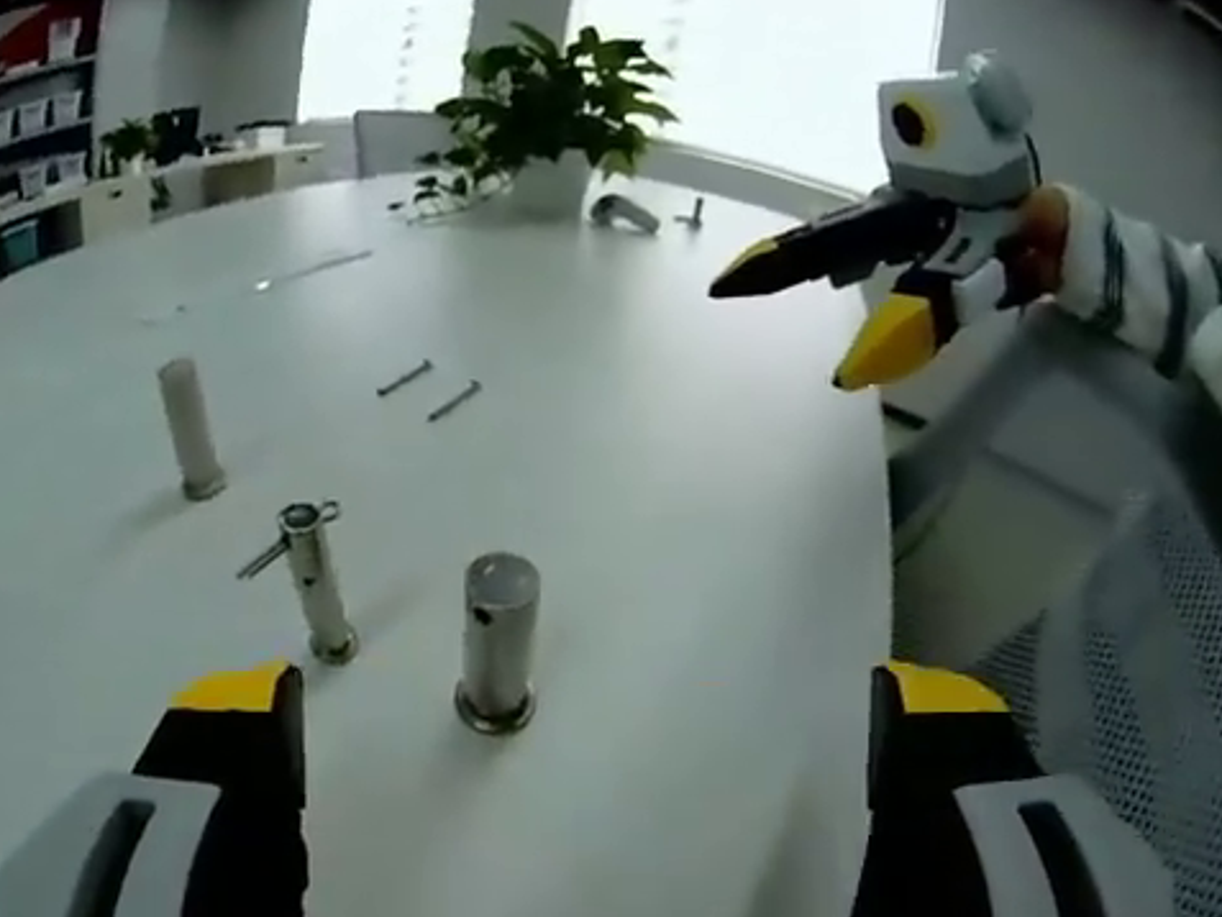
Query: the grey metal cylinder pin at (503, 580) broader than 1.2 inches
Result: No
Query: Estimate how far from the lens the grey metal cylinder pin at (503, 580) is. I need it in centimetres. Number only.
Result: 13.2
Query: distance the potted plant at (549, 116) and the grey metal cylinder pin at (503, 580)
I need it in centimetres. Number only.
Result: 89.4
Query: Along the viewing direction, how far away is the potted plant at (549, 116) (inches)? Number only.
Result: 31.8
